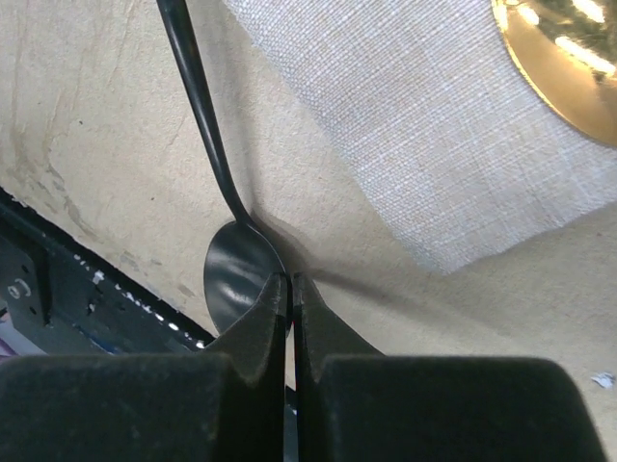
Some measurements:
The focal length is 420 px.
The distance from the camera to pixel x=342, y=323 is 96mm.
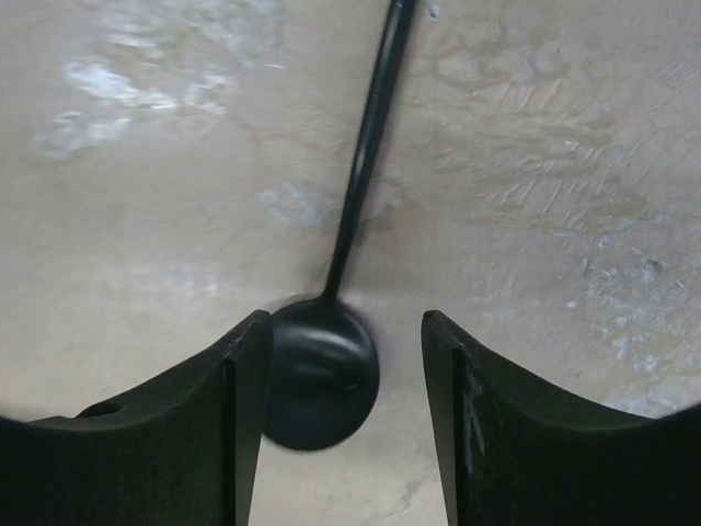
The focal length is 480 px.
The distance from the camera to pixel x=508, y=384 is 87mm.
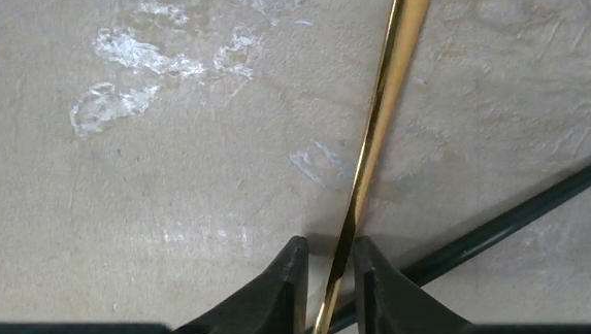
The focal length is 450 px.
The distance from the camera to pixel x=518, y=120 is 129mm.
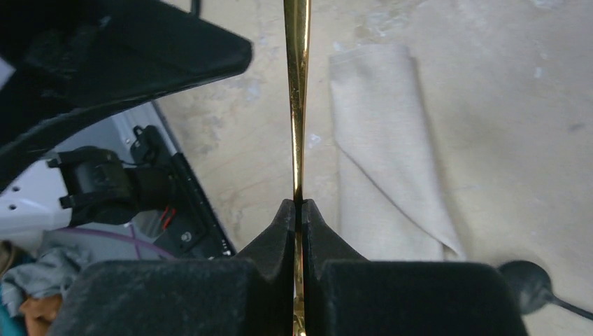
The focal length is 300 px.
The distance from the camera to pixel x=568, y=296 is 245mm.
